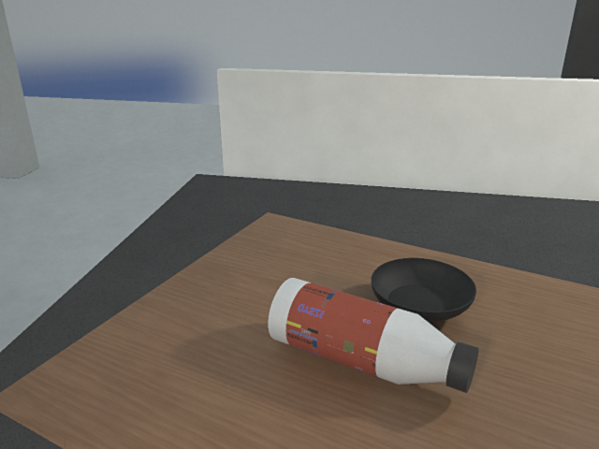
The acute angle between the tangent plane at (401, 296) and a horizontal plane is 0°.
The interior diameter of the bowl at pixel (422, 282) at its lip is 3.3 inches.
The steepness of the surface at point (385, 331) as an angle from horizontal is 37°.
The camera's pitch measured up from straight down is 65°.
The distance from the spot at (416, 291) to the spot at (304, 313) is 5.2 inches.
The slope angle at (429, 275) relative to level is 44°.
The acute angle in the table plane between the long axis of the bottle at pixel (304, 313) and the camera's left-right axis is 30°.
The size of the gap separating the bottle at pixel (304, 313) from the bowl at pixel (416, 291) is 0.8 inches.
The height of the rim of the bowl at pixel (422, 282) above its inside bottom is 0.7 inches.
